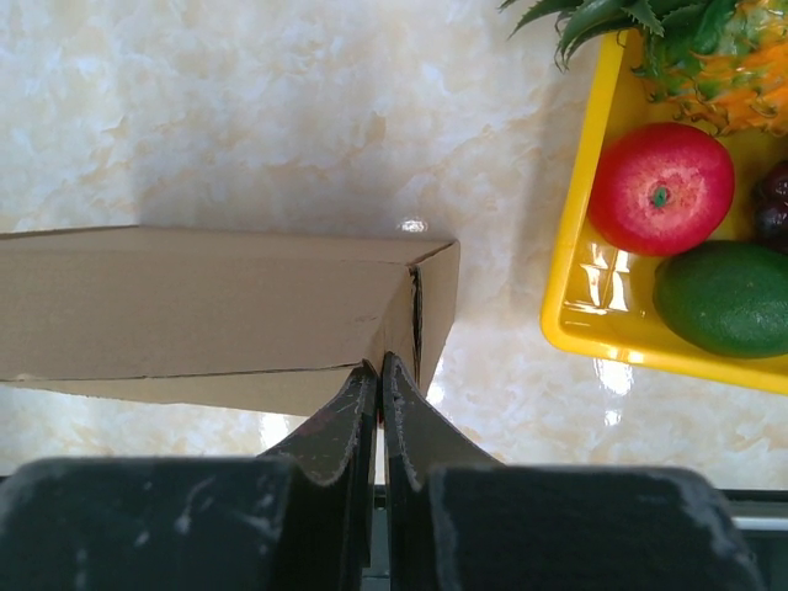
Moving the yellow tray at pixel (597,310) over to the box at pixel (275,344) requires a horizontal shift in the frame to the left.
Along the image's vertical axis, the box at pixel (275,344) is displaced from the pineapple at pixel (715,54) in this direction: down.
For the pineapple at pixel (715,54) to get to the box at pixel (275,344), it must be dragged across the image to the left.
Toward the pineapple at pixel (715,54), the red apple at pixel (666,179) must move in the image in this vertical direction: up.
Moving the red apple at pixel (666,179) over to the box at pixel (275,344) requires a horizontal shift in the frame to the left.
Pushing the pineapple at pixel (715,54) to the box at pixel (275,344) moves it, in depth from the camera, closer
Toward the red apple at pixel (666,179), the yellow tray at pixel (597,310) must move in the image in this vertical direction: up.
